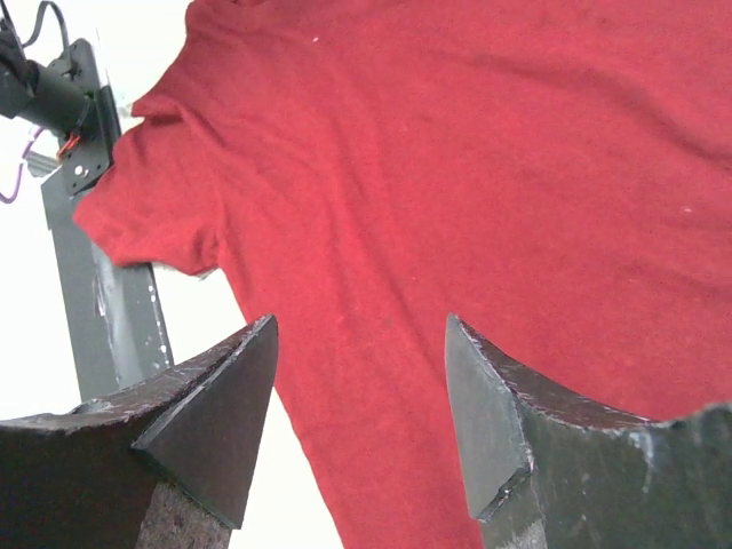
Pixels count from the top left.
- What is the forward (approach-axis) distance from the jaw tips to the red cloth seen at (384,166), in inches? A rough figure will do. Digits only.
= 8
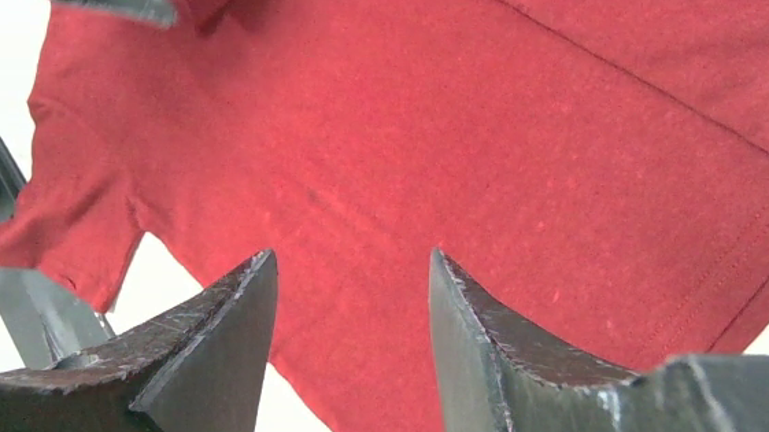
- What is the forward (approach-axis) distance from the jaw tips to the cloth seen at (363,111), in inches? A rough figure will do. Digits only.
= 7
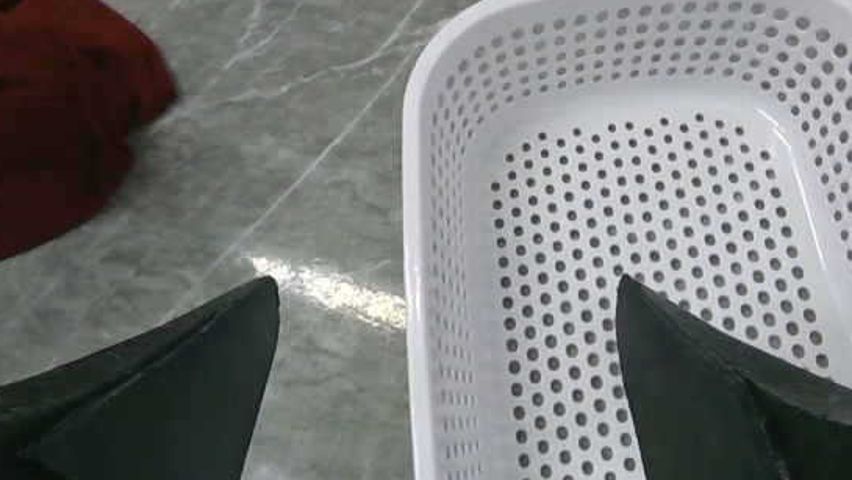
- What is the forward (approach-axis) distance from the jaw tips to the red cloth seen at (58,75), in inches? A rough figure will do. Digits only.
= 10
